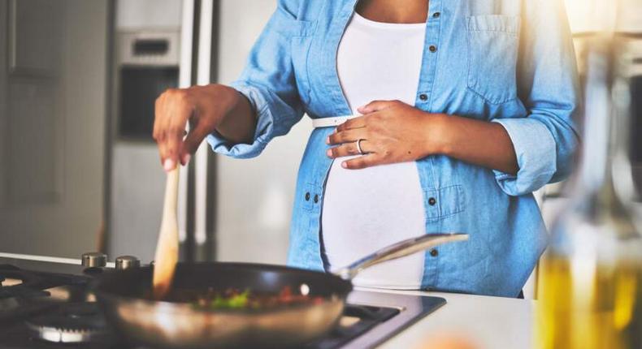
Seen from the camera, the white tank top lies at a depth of 7 feet.
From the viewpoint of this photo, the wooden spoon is 5 feet away.
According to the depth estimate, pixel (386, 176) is 7 feet from the camera.
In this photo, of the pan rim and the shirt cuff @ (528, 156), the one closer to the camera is the pan rim.
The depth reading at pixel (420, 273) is 6 feet.
